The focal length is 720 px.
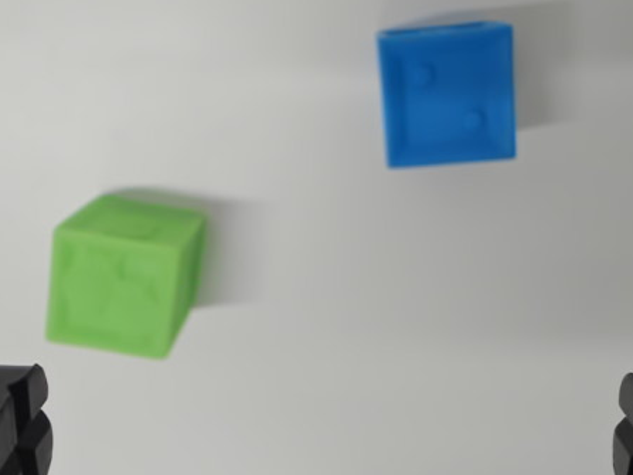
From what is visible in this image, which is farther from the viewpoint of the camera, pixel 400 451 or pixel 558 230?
pixel 400 451

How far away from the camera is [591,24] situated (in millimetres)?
326

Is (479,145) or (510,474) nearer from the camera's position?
(479,145)

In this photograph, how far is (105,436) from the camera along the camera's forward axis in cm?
40.5

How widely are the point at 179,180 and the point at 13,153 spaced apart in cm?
8.2

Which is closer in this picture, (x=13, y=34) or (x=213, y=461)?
(x=13, y=34)

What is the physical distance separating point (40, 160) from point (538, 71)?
0.246 m

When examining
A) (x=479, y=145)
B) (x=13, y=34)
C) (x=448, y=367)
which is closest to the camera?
(x=479, y=145)

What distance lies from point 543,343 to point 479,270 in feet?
0.173

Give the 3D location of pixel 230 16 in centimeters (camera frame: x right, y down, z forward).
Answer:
(-4.1, -10.4, 33.4)

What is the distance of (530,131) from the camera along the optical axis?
341mm

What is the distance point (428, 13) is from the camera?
32.9 centimetres

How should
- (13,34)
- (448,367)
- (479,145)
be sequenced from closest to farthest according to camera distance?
1. (479,145)
2. (13,34)
3. (448,367)

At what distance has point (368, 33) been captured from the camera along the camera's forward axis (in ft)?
1.093

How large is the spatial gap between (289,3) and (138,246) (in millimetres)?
131

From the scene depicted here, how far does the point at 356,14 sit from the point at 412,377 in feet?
0.618

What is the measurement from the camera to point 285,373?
387mm

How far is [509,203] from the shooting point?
0.352m

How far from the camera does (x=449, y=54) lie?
11.40 inches

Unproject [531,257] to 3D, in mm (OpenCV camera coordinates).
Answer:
(109, 10, 359)

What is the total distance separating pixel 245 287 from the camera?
1.225 ft

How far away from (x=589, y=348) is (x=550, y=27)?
165 millimetres

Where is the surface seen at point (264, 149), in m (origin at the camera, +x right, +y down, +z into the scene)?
(-0.026, -0.043, 0.351)
